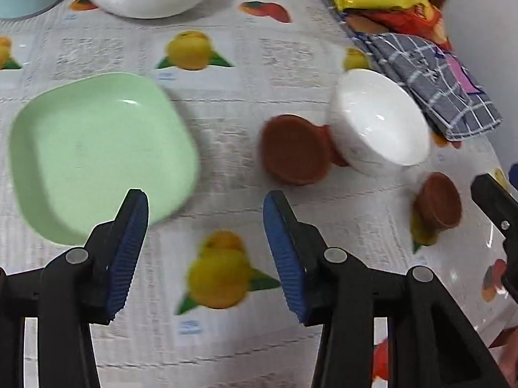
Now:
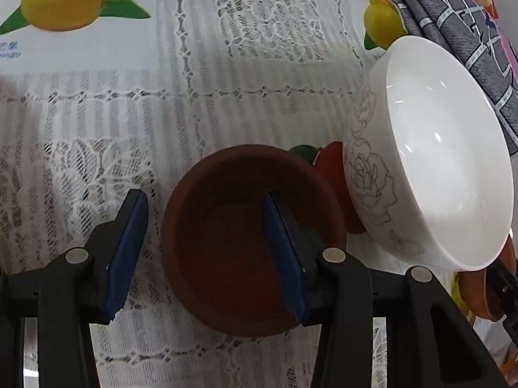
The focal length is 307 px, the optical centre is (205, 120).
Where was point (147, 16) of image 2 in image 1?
[231, 66]
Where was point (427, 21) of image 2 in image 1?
[383, 60]
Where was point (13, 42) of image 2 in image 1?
[167, 73]
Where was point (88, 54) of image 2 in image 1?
[208, 82]
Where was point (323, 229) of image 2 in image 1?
[320, 149]
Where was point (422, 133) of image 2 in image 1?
[373, 119]
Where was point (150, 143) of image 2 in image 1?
[243, 120]
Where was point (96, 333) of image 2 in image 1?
[226, 199]
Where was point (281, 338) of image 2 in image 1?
[309, 207]
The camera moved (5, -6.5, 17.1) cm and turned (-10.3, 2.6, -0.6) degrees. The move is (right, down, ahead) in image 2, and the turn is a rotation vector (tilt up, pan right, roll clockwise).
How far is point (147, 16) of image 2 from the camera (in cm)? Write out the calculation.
Match in image 1: (231, 66)
Lens distortion: too large to triangulate
Depth by eye ~ 16.6 cm
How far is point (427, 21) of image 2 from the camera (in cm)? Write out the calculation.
Match in image 1: (383, 60)
Lens distortion: too large to triangulate
Depth by eye ~ 20.4 cm
